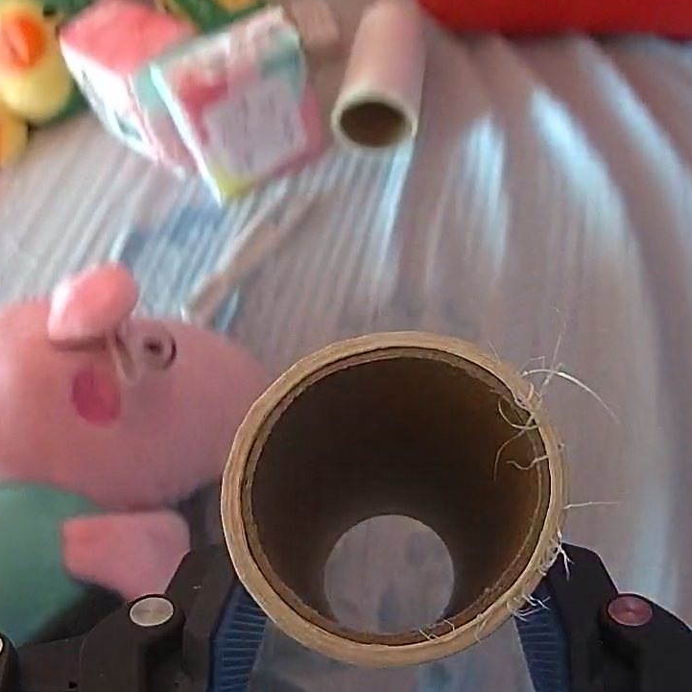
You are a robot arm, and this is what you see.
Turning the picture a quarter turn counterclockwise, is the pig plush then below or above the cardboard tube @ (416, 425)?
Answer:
below
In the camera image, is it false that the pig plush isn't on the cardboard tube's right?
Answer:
no
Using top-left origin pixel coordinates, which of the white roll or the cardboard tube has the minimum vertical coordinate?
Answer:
the white roll
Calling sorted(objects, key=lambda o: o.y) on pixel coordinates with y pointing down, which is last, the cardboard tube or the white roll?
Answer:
the cardboard tube
